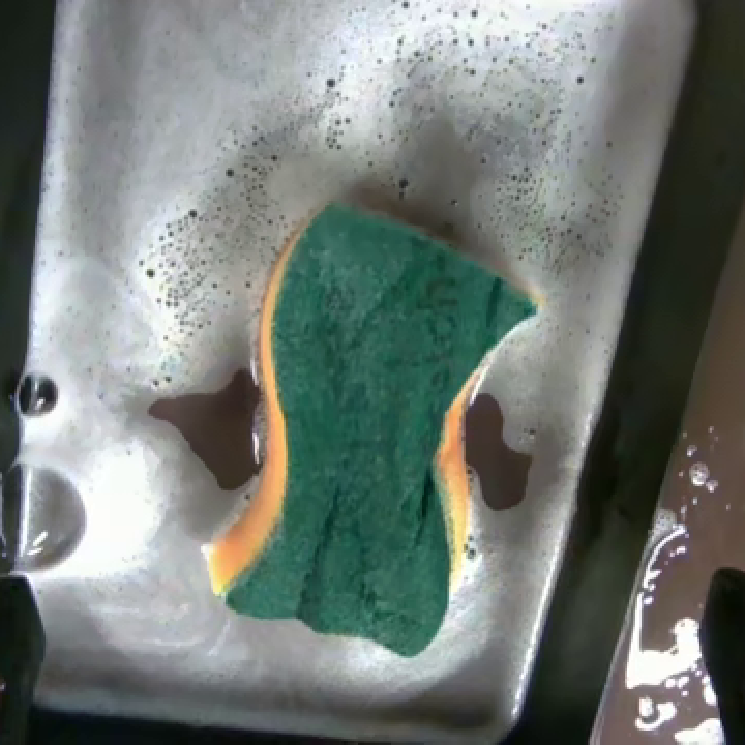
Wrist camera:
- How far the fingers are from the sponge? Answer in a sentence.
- The gap is 79mm.
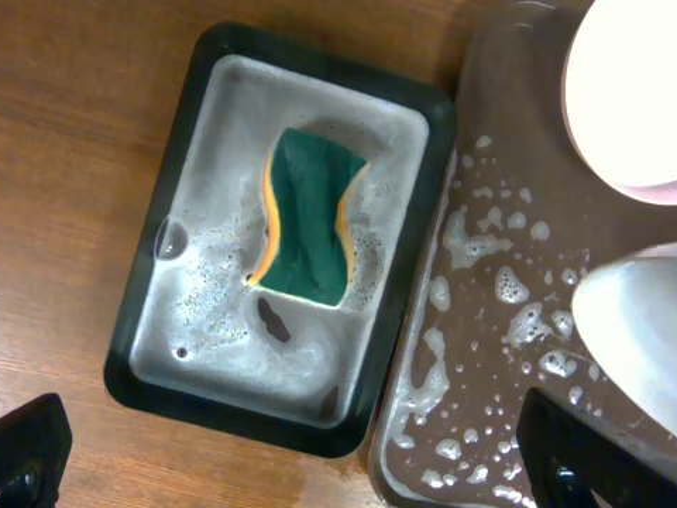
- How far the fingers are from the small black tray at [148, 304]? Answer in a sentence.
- The gap is 269mm.
